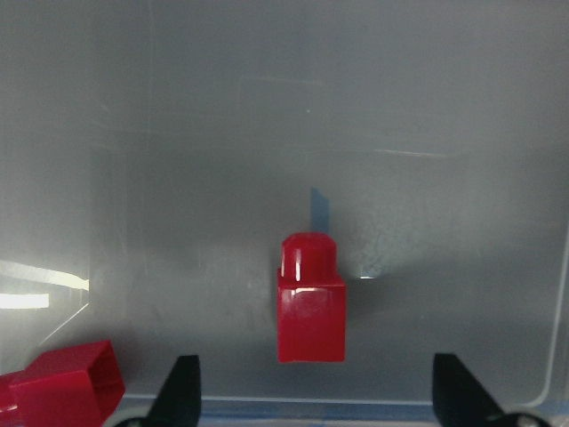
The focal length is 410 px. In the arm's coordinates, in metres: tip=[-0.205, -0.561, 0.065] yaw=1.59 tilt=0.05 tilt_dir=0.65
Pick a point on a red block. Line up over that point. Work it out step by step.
Red block: at (312, 307)
Going straight down, the gripper lands at: (312, 333)
Offset right in the image ≈ 0.000 m
Offset up in the image ≈ 0.012 m
Image right, in the arm's axes = (cos(yaw), sin(yaw)) = (cos(1.59), sin(1.59)) = (-0.019, 1.000)
Image up, in the arm's axes = (-sin(yaw), cos(yaw)) = (-1.000, -0.019)
Move = offset right * image right + offset up * image up = 0.000 * (-0.019, 1.000) + 0.012 * (-1.000, -0.019) = (-0.012, 0.000) m
Target = tip + move = (-0.205, -0.561) + (-0.012, 0.000) = (-0.217, -0.561) m
Distance to move = sqrt((-0.012)^2 + 0.000^2) = 0.012 m
Lined up to begin with (within 0.02 m)? 0.012 < 0.02, so yes
